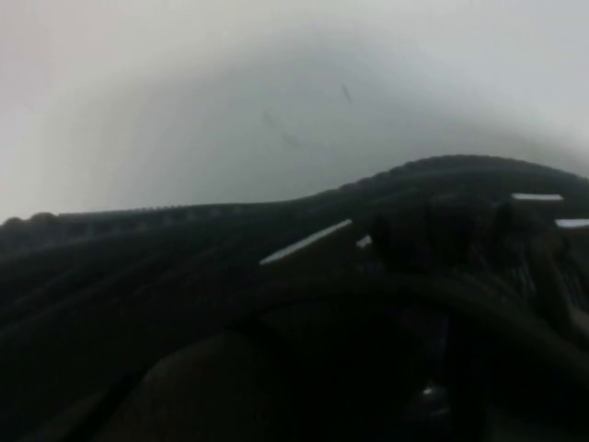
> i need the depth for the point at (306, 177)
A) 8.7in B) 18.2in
A
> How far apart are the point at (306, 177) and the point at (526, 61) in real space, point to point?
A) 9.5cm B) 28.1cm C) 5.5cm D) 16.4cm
A
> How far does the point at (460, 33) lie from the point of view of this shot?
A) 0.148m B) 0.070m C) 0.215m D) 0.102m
C
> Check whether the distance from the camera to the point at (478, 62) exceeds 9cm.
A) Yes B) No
A
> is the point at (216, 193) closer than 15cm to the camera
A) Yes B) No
B
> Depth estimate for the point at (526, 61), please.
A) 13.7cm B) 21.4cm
B
